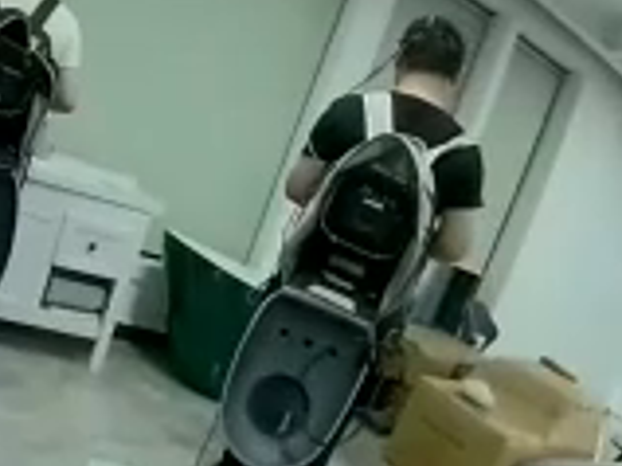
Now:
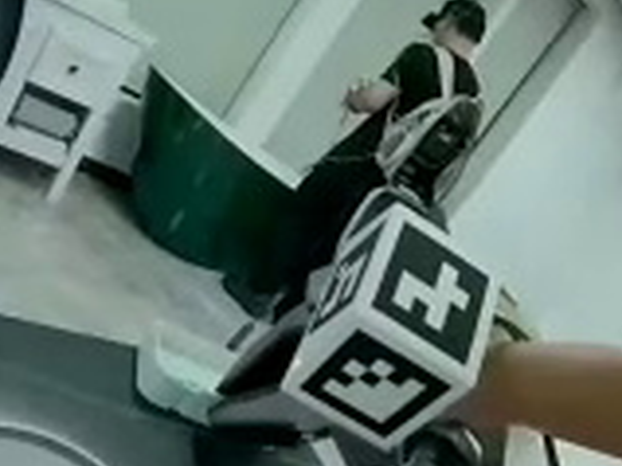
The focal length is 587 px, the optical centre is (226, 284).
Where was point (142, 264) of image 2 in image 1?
[189, 416]
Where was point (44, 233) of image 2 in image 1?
[92, 401]
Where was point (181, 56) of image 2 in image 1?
[192, 215]
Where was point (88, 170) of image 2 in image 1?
[124, 336]
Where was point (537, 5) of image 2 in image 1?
[522, 84]
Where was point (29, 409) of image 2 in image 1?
out of view
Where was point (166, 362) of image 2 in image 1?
out of view
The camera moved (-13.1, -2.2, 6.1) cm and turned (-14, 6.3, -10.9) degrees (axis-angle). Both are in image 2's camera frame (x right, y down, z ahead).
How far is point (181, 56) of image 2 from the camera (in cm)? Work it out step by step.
Same point in image 1: (192, 215)
Lens distortion: too large to triangulate
Depth by eye ≈ 287.6 cm
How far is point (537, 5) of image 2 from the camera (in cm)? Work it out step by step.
Same point in image 1: (522, 84)
Lens distortion: too large to triangulate
Depth by eye ≈ 346.9 cm
